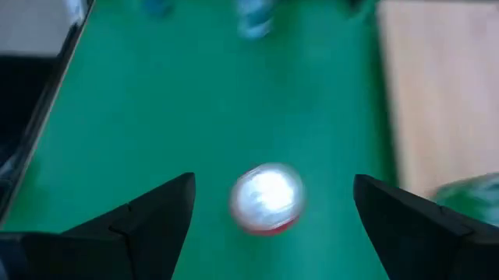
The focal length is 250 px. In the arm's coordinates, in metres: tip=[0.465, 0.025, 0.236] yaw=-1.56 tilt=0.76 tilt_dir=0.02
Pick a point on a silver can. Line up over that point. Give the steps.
Silver can: pixel (267, 195)
Going straight down, the gripper lands at: (267, 210)
Offset right in the image ≈ 0.000 m
Offset up in the image ≈ 0.011 m
Image right, in the arm's axes = (cos(yaw), sin(yaw)) = (cos(-1.56), sin(-1.56)) = (0.011, -1.000)
Image up, in the arm's axes = (-sin(yaw), cos(yaw)) = (1.000, 0.011)
Move = offset right * image right + offset up * image up = 0.000 * (0.011, -1.000) + 0.011 * (1.000, 0.011) = (0.011, 0.000) m
Goal = tip + move = (0.465, 0.025) + (0.011, 0.000) = (0.476, 0.025) m
Length of the move = sqrt(0.011^2 + 0.000^2) = 0.011 m
Lined up before the move (within 0.02 m)? 0.011 < 0.02, so yes
